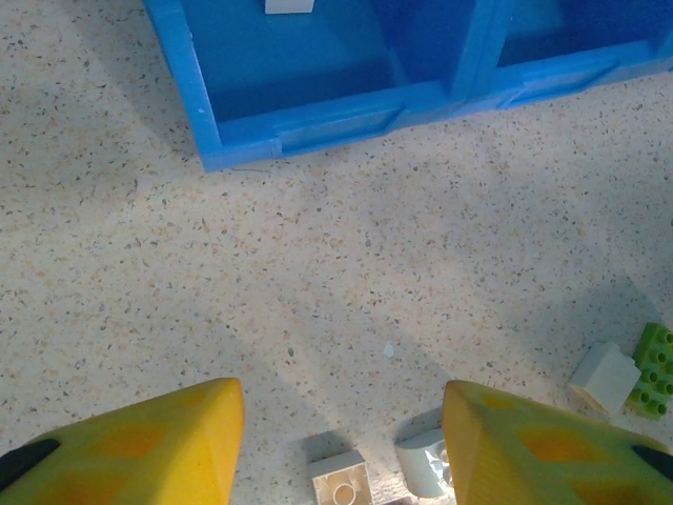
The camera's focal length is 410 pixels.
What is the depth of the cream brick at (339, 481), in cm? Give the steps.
Actual size ≈ 3.1 cm
Edge pixels: (313, 486), (367, 476)
Size in the image = √((367 − 313)² + (486 − 476)²) = 55 px
Distance from the camera = focal length × actual size ÷ size in the image = 410 × 3.1 ÷ 55 = 23.1 cm
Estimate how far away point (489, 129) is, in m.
0.298
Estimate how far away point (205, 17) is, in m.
0.260
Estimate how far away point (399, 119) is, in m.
0.237
